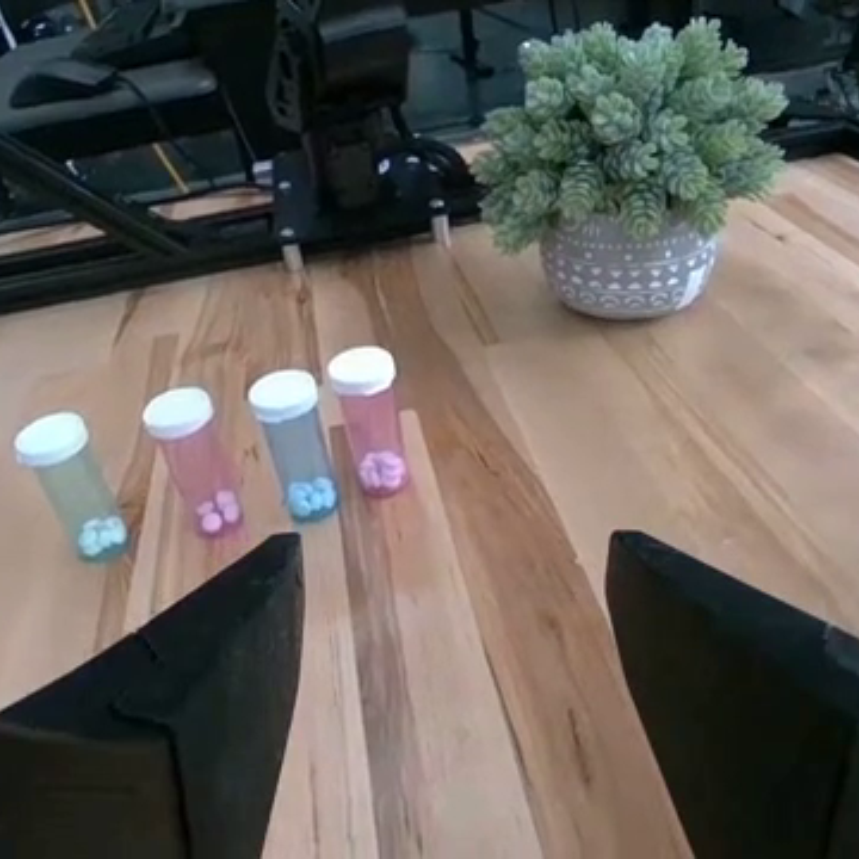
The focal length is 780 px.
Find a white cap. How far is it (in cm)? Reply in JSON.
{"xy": [180, 409], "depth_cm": 30.3}
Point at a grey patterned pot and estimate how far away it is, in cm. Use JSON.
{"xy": [621, 277], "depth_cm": 39.3}
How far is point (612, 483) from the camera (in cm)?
32.1
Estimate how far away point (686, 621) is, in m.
0.083
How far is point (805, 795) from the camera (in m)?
0.064
